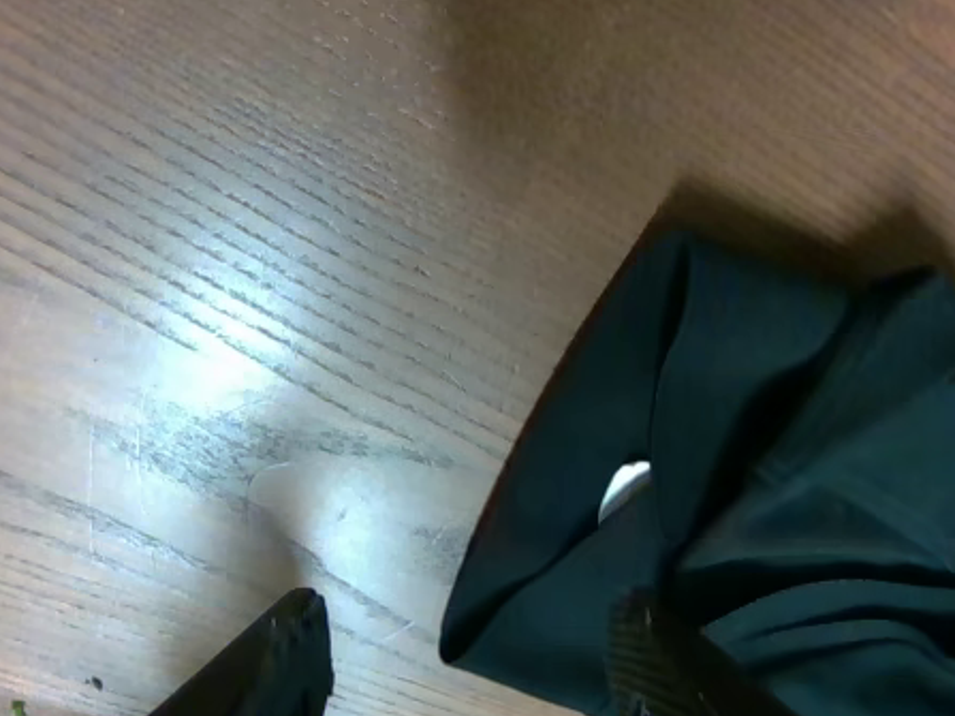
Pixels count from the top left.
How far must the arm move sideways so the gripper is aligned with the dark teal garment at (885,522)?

14.2 centimeters right

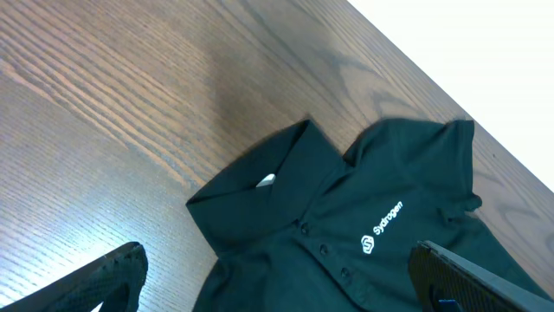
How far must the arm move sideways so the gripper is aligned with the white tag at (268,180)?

1.3 centimeters left

